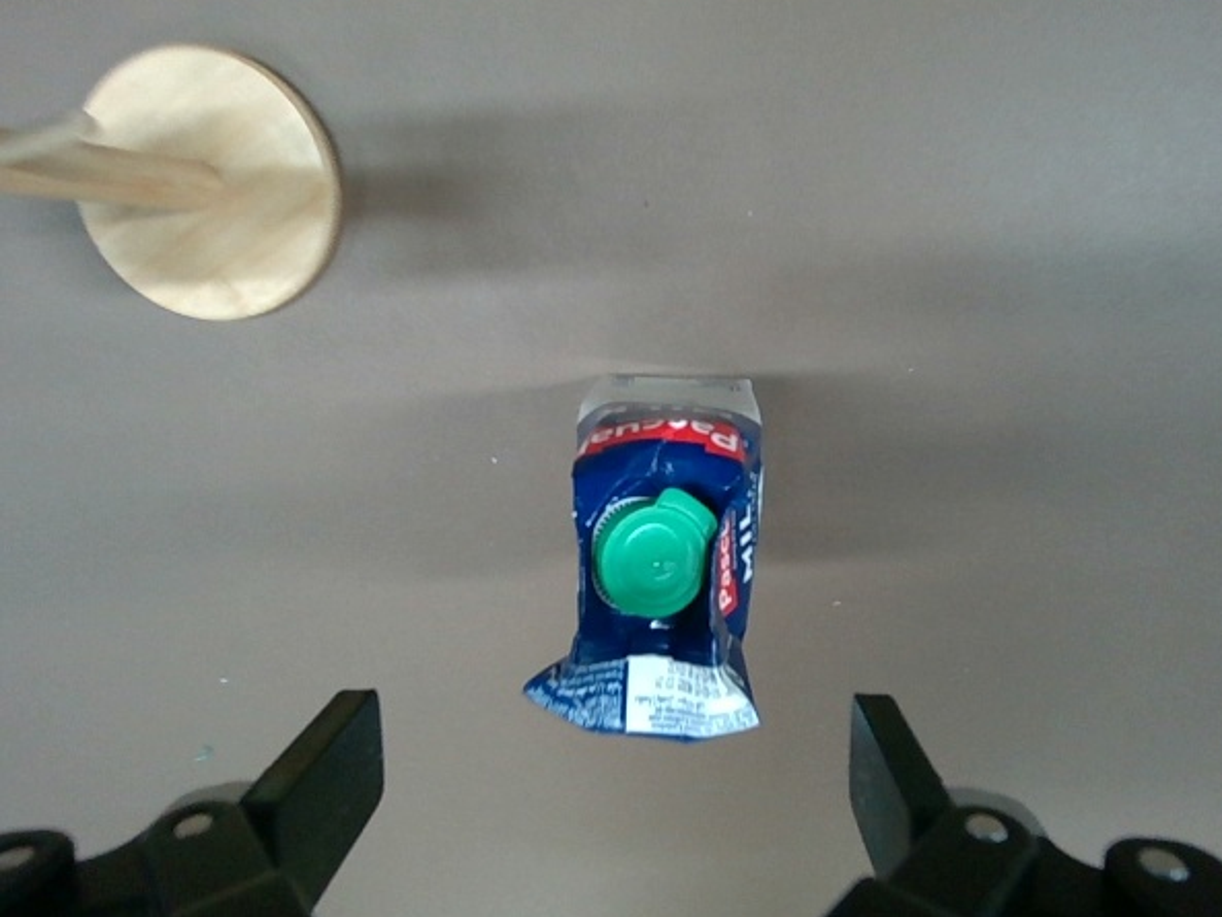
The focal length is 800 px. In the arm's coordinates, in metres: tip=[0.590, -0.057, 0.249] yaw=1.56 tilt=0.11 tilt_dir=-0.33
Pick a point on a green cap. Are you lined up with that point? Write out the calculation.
Green cap: pixel (652, 545)
Where the gripper would land: (634, 628)
Gap right in the image ≈ 0.006 m
Gap up in the image ≈ 0.025 m
Image right, in the arm's axes = (cos(yaw), sin(yaw)) = (cos(1.56), sin(1.56)) = (0.011, 1.000)
Image up, in the arm's axes = (-sin(yaw), cos(yaw)) = (-1.000, 0.011)
Move = gap right · image right + gap up · image up = 0.006 · (0.011, 1.000) + 0.025 · (-1.000, 0.011) = (-0.025, 0.006) m
Target = tip + move = (0.590, -0.057) + (-0.025, 0.006) = (0.565, -0.051) m
Length of the move = √((-0.025)² + 0.006²) = 0.026 m
Lined up (within 0.02 m)? 0.026 ≥ 0.02, so no
